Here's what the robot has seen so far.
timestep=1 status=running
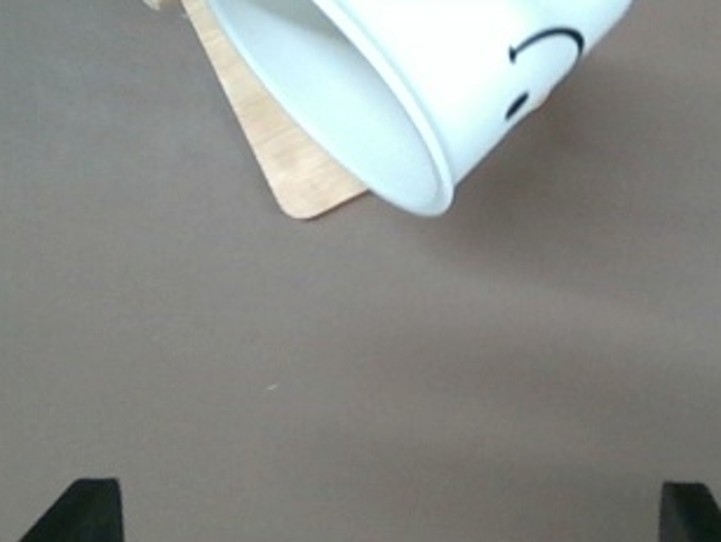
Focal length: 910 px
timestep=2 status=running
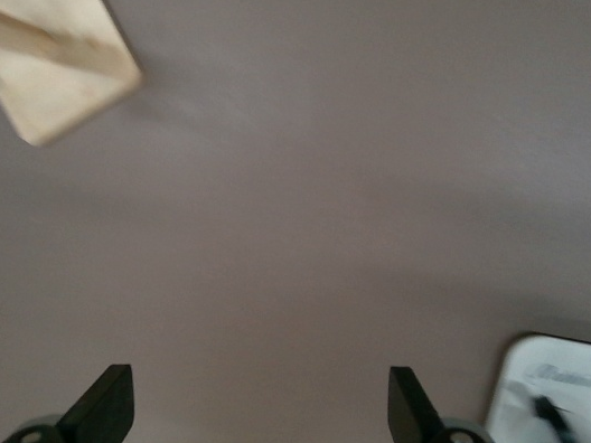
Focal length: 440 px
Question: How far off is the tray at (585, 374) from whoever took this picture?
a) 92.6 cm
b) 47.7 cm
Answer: b

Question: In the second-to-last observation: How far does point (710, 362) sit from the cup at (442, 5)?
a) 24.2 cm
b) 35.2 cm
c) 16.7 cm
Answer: b

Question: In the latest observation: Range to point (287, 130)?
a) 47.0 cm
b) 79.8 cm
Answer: a

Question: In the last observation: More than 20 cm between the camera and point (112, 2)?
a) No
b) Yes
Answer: b

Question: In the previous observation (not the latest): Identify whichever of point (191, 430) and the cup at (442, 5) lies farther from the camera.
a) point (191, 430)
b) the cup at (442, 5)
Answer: a

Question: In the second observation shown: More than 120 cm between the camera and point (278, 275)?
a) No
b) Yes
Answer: a

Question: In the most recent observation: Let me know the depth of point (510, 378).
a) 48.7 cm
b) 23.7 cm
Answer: a

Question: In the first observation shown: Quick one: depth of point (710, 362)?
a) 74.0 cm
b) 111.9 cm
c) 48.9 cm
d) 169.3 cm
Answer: c

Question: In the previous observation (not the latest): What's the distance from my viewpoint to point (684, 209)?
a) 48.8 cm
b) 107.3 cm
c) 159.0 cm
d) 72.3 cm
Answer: a

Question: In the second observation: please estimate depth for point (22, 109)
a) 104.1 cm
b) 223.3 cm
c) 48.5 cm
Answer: c

